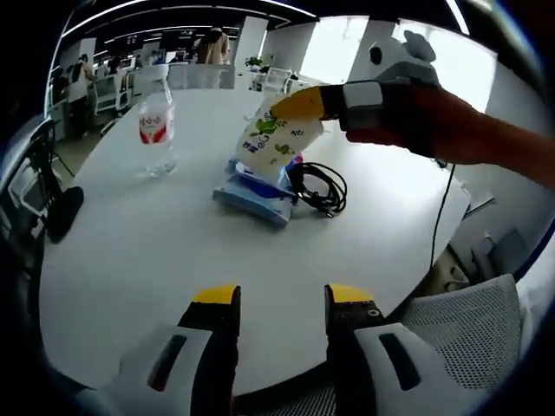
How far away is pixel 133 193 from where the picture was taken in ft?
0.67

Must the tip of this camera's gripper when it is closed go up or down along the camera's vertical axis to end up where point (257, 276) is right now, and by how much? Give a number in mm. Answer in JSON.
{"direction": "down", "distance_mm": 22}

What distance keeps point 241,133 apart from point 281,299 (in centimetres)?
38.8

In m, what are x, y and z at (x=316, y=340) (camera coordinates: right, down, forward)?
(0.032, 0.128, 0.140)

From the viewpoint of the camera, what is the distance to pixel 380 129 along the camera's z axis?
145 mm

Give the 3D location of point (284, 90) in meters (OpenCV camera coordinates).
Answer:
(0.014, -2.169, 2.921)

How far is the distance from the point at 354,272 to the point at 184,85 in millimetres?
1187

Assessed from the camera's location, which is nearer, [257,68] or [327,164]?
[327,164]

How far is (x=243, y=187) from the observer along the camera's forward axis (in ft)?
0.84

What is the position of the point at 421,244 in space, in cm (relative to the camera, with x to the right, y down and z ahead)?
(27.3, 7.5, 28.2)

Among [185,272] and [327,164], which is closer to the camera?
[185,272]

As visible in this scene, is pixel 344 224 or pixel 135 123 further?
pixel 135 123

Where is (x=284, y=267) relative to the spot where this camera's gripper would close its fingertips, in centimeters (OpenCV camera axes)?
(0.4, 1.6, 7.0)

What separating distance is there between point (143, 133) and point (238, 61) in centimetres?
547.2

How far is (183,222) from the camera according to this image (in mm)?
201

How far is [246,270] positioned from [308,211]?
13.1 cm

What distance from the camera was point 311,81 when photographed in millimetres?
3357

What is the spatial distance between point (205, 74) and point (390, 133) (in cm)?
114.4

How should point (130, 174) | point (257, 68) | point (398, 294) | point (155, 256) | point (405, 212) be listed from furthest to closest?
point (257, 68), point (405, 212), point (130, 174), point (398, 294), point (155, 256)

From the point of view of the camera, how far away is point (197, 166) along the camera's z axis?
0.928 feet

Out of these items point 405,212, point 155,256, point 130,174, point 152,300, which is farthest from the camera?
point 405,212

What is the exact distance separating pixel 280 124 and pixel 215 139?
10.73 inches

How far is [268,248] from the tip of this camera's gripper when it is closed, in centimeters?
8.5

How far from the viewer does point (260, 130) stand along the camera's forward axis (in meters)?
0.16

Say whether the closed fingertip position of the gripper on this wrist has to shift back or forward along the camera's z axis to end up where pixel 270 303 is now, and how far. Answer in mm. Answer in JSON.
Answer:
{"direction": "forward", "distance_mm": 36}

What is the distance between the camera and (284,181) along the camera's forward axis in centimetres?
25.6

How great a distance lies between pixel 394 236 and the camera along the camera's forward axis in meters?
0.28
